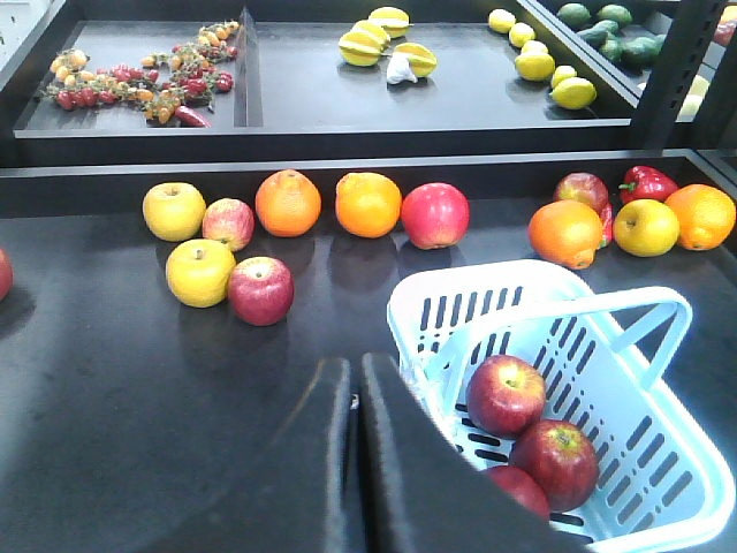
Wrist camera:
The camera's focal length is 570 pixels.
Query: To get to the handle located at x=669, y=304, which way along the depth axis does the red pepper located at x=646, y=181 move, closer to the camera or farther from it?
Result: closer
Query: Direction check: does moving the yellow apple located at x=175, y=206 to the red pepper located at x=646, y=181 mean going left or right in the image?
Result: right
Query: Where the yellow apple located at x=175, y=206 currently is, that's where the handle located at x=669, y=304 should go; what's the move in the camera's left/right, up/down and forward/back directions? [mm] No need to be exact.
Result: 469 mm left / 100 mm up / 319 mm forward
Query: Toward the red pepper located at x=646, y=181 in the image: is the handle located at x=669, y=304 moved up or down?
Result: up
